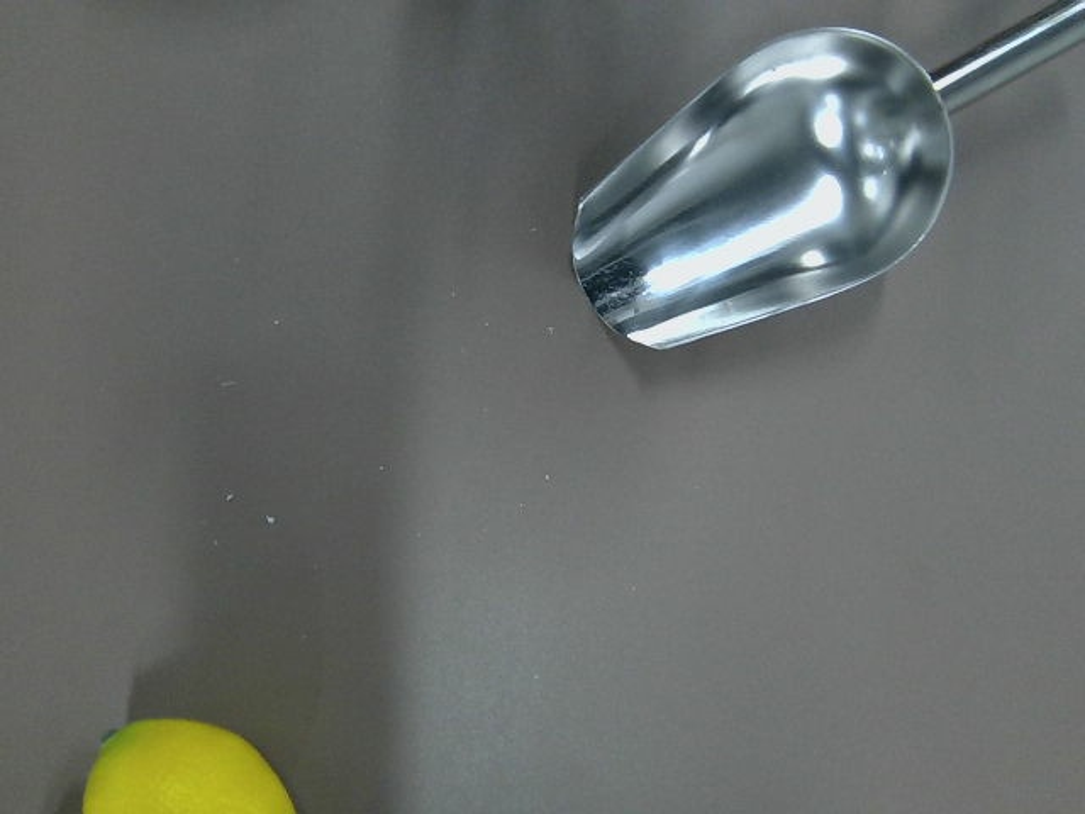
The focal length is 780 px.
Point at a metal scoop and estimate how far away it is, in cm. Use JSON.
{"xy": [772, 187], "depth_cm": 31.1}
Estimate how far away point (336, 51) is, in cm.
32.6
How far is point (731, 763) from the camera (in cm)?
34.8
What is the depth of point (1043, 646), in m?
0.35
